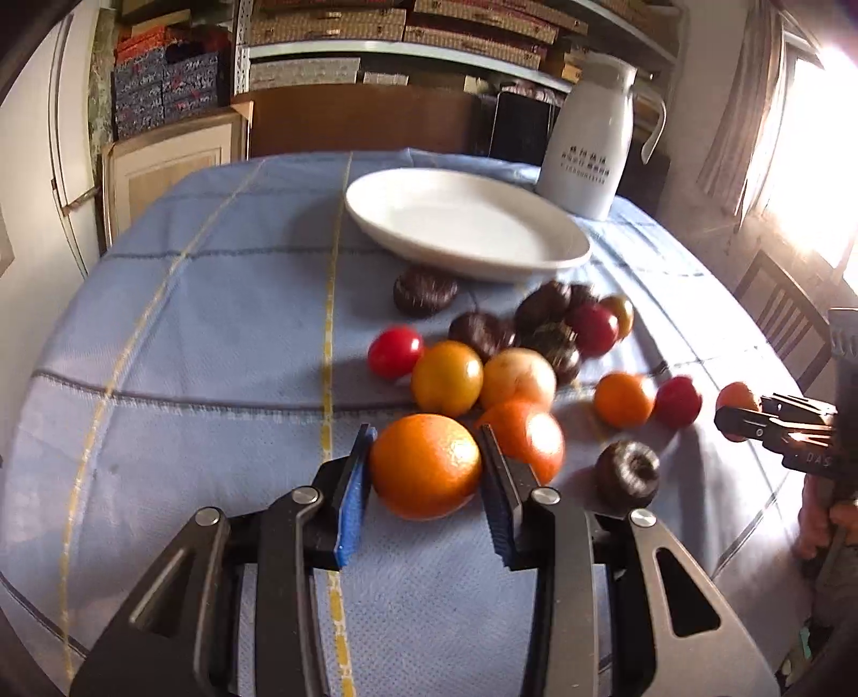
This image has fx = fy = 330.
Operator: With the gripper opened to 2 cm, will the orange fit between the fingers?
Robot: No.
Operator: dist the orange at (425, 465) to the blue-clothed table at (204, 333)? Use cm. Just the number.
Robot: 18.5
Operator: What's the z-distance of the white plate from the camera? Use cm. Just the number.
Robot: 34.1
